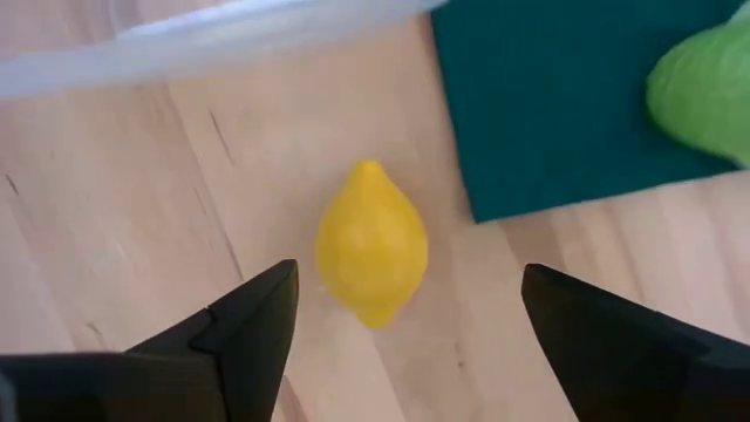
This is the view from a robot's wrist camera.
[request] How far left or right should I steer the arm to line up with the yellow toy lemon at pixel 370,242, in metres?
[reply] left by 0.011 m
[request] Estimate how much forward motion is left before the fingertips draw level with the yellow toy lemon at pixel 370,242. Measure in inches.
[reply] 1.1 in
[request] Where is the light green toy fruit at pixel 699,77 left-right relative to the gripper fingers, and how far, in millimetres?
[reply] right by 109 mm
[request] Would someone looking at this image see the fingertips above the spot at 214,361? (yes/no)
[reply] yes
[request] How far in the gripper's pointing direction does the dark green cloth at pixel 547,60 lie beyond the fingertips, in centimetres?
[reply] 7.5 cm
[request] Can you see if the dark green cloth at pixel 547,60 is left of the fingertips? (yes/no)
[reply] no
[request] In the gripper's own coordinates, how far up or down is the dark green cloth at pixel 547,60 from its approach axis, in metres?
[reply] up by 0.060 m
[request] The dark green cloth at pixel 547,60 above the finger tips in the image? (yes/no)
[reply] yes
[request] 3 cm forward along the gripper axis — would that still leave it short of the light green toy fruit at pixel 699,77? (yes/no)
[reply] yes
